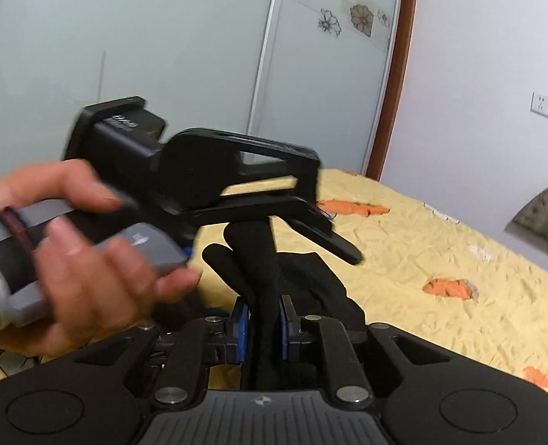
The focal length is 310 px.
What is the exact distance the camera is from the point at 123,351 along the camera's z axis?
73 millimetres

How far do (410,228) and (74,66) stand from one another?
0.775 metres

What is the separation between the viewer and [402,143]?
144.2 centimetres

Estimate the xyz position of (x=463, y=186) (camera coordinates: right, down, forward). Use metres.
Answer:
(0.877, -0.169, 1.234)

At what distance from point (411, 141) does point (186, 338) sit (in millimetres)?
1565

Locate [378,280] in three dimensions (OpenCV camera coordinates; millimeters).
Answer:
(121, 66, 340)

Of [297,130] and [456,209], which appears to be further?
[456,209]

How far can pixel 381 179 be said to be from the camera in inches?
61.38

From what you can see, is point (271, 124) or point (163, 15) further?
point (271, 124)

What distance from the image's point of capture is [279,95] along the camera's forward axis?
0.976 m

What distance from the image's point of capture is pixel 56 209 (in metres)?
0.133

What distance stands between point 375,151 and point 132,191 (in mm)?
1512

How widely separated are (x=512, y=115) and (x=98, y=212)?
58.98 inches

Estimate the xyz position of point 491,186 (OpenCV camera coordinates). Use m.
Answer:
(0.970, -0.168, 1.125)

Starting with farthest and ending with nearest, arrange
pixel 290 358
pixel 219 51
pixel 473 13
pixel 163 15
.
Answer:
1. pixel 473 13
2. pixel 219 51
3. pixel 163 15
4. pixel 290 358

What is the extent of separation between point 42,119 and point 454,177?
1543mm

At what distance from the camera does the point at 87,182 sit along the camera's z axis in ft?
0.461

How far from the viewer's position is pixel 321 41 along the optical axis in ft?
3.274

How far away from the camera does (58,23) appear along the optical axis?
43.7cm

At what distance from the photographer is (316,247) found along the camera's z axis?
38.4 cm

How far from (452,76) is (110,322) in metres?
1.588

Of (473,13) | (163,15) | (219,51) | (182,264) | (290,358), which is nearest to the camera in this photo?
(290,358)

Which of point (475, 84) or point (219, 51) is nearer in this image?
point (219, 51)
